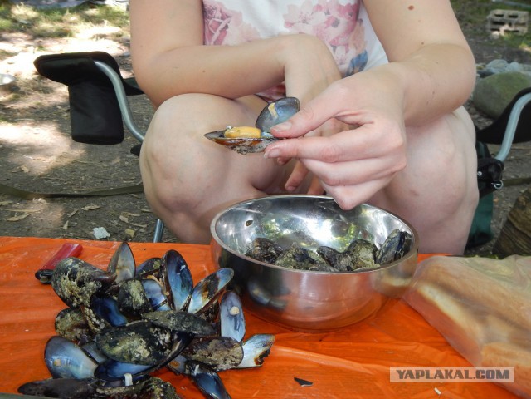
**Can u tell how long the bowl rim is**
around 7.8 inches

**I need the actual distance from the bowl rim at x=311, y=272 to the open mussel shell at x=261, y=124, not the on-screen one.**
Roughly 7.7 inches.

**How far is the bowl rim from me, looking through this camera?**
It's 30.2 inches away.

